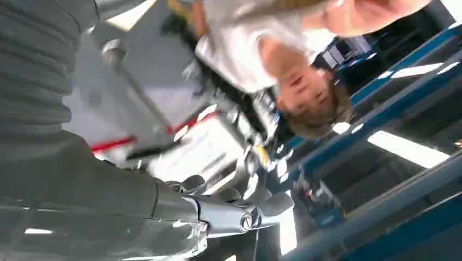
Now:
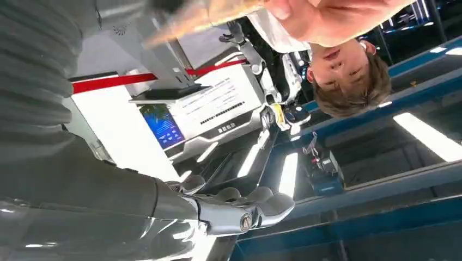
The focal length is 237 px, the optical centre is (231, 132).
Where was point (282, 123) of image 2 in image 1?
[268, 163]
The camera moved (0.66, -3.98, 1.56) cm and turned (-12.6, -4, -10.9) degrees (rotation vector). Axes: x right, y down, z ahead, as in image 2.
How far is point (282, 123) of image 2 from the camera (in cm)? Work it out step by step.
Same point in image 1: (268, 163)
Lens distortion: small
Without the rotation = (268, 163) rotated by (12.6, 4, 10.9) degrees = (283, 119)
Shift in y = 119 - 123 = -4 px, too small to triangulate
Estimated depth ≈ 217.5 cm
